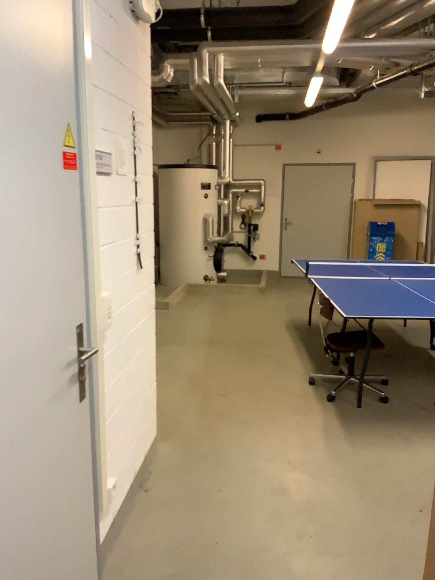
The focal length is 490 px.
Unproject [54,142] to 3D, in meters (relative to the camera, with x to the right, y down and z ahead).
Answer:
(-0.48, -0.42, 1.44)

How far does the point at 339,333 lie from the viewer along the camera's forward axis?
382 centimetres

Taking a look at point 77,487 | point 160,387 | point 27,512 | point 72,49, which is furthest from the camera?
point 160,387

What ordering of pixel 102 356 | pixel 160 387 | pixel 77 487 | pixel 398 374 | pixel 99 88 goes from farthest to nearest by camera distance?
pixel 398 374 → pixel 160 387 → pixel 102 356 → pixel 99 88 → pixel 77 487

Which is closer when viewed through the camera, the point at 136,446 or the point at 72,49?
the point at 72,49

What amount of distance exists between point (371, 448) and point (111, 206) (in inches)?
84.9

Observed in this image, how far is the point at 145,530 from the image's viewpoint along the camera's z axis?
226cm

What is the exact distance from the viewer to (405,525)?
2307mm

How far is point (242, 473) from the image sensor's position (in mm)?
2713

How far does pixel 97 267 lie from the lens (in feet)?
6.02

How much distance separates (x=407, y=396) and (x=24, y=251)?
3.24m

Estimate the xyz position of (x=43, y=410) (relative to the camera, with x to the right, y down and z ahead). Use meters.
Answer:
(-0.51, 0.37, 1.43)

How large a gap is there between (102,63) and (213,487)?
82.4 inches

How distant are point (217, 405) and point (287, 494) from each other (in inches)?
43.7

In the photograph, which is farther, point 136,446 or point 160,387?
point 160,387

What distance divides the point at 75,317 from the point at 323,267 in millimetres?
3317

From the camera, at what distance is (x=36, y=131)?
4.37 feet

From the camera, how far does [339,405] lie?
3570 millimetres

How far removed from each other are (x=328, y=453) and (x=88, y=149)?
88.0 inches

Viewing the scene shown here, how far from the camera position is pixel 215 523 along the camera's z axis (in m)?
2.31

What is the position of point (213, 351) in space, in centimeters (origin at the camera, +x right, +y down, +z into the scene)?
(-4, 65, 472)

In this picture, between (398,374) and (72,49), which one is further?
(398,374)

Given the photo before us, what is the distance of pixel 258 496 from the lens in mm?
2518
